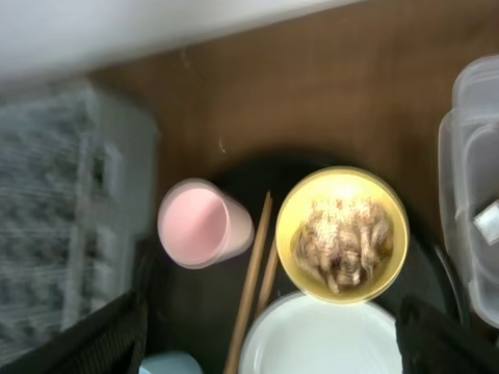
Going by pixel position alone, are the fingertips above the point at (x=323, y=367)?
yes
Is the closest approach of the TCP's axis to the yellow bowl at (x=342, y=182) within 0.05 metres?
no
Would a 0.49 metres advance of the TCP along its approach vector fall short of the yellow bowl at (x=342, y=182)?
no
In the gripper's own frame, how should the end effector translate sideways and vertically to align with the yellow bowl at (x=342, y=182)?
right by 0.072 metres; down by 0.067 metres
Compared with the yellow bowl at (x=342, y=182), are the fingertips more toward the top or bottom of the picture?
bottom
